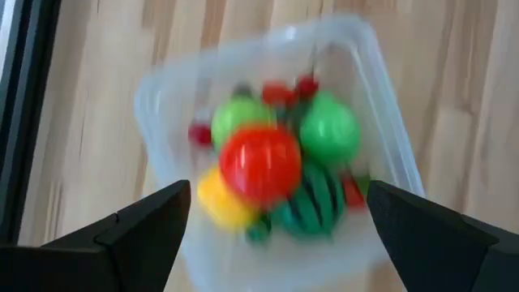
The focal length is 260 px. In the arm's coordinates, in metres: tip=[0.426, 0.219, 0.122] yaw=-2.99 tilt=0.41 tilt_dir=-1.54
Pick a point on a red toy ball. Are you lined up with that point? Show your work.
Red toy ball: at (260, 155)
Where the gripper would land: (272, 183)
Gap right in the image ~ -0.008 m
Gap up in the image ~ 0.018 m
Image right, in the arm's axes = (cos(yaw), sin(yaw)) = (cos(-2.99), sin(-2.99)) = (-0.989, -0.151)
Image up, in the arm's axes = (-sin(yaw), cos(yaw)) = (0.151, -0.989)
Move = gap right * image right + gap up * image up = -0.008 * (-0.989, -0.151) + 0.018 * (0.151, -0.989) = (0.011, -0.017) m
Goal = tip + move = (0.426, 0.219) + (0.011, -0.017) = (0.437, 0.202) m
Distance to move = sqrt(0.011**2 + (-0.017)**2) = 0.02025 m
Lined up (within 0.02 m)? 0.02025 >= 0.02, so no
